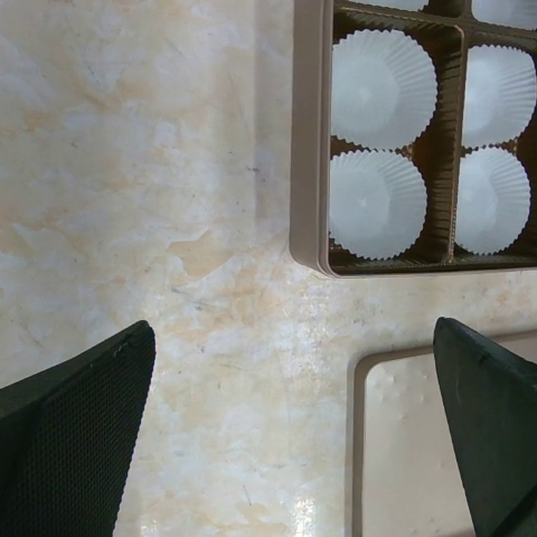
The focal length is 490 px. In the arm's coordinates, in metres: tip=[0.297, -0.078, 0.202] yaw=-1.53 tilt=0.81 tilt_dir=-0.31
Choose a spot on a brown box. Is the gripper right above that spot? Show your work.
Brown box: at (442, 27)
Spot straight below the gripper: (200, 265)
Offset right in the image ≈ 0.146 m
Offset up in the image ≈ 0.151 m
Image right, in the arm's axes = (cos(yaw), sin(yaw)) = (cos(-1.53), sin(-1.53)) = (0.041, -0.999)
Image up, in the arm's axes = (-sin(yaw), cos(yaw)) = (0.999, 0.041)
Move = offset right * image right + offset up * image up = 0.146 * (0.041, -0.999) + 0.151 * (0.999, 0.041) = (0.157, -0.140) m
New position = tip + move = (0.297, -0.078) + (0.157, -0.140) = (0.454, -0.218) m
Length of the move = sqrt(0.157^2 + (-0.140)^2) = 0.210 m
Lined up (within 0.02 m)? 0.210 >= 0.02, so no
